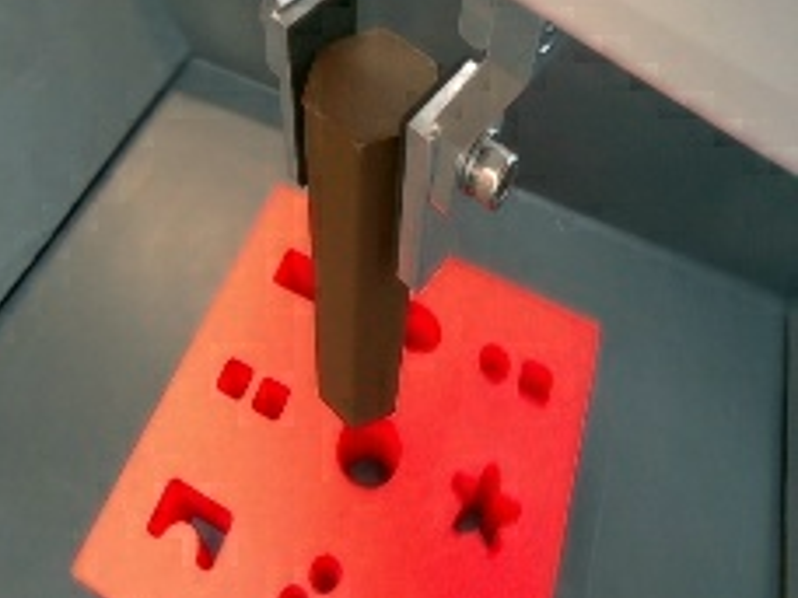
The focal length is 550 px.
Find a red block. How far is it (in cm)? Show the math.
Pixel: (383, 589)
Edge pixels: (165, 392), (550, 585)
Size in the image = sqrt((550 - 165)^2 + (585 - 392)^2) = 431 px
Physical size: about 22.6 cm
Depth = focal length * physical size / size in the image = 550 * 22.6 / 431 = 28.8 cm
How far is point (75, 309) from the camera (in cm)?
41.2
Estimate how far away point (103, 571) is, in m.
0.281
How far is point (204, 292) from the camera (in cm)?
41.6
